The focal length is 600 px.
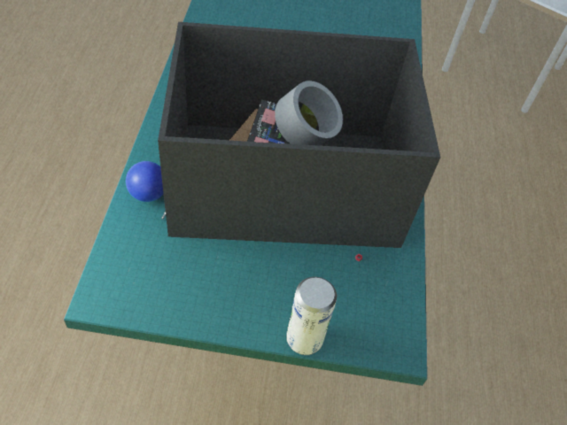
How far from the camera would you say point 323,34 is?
0.964 metres

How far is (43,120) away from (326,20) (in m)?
1.334

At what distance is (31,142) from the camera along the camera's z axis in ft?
7.145

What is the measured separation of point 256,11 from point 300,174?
65.2 cm

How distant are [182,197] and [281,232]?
0.554 ft

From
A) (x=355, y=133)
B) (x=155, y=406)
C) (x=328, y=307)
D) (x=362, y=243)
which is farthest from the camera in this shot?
(x=155, y=406)

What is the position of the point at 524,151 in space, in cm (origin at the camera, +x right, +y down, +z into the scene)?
(95.2, -23.9, 238.0)

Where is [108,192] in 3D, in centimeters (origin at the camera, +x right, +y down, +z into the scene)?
(-60.1, -6.8, 207.2)

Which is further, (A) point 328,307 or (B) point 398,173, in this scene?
(B) point 398,173

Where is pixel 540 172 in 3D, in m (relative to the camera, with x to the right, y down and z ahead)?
(0.989, -0.155, 2.319)

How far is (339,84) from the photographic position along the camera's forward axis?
41.01 inches

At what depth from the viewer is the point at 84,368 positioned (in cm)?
168.9

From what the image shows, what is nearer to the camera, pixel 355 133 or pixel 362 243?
pixel 362 243

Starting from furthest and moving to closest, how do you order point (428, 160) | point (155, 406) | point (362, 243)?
point (155, 406)
point (362, 243)
point (428, 160)

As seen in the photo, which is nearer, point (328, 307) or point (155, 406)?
point (328, 307)

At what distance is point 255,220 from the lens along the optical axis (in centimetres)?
93.2

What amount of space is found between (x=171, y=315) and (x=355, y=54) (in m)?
0.510

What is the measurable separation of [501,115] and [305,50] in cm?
175.1

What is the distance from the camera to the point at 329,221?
36.80 inches

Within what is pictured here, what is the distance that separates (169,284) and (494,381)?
1236mm

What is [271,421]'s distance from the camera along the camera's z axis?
1647 mm

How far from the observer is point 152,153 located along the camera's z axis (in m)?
1.070

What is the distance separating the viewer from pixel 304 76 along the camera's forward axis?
1028 millimetres
